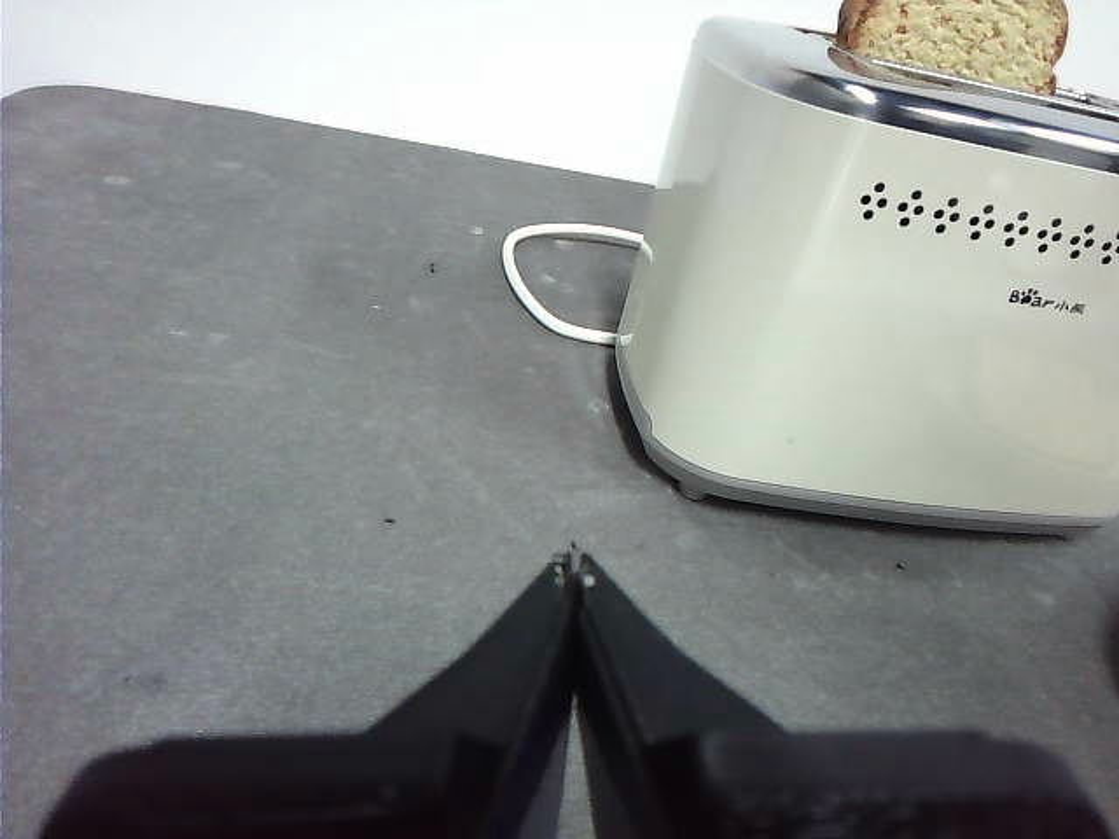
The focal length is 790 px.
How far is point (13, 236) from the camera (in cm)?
45.0
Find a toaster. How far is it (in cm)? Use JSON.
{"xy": [868, 331], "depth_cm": 29.9}
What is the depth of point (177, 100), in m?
0.716
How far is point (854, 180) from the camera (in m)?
0.268
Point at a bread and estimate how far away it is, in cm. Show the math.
Position in the image: (997, 42)
Opposite edges: (841, 46), (1063, 46)
Apparent size = 1063 - 841 = 222 px
Actual size ≈ 9.9 cm
Depth = focal length · actual size / apparent size = 790 · 9.9 / 222 = 35.2 cm
